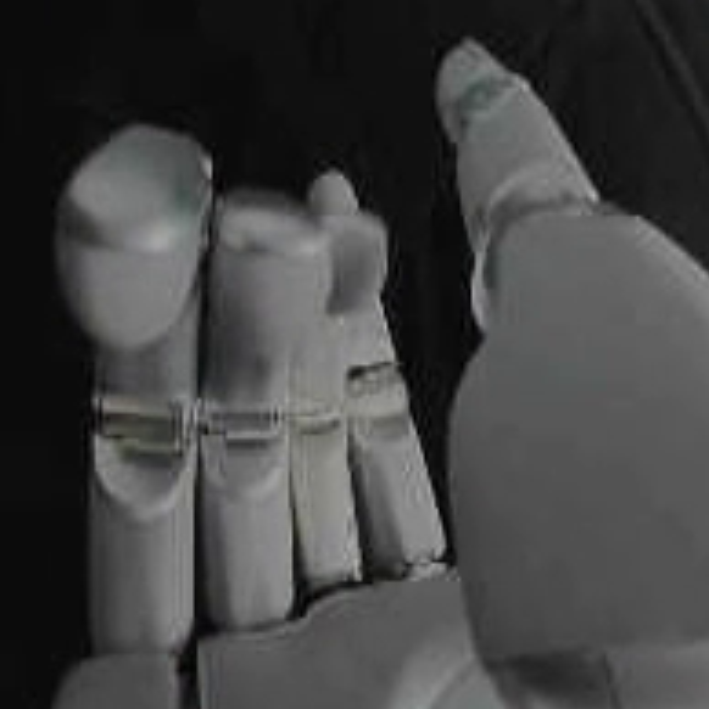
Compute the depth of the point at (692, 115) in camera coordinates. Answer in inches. 34.5
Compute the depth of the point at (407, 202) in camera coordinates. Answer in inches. 23.5
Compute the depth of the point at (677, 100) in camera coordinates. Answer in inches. 33.8
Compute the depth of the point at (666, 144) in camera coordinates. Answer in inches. 33.3
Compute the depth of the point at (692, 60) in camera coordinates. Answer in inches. 34.5
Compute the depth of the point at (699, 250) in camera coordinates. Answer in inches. 35.2
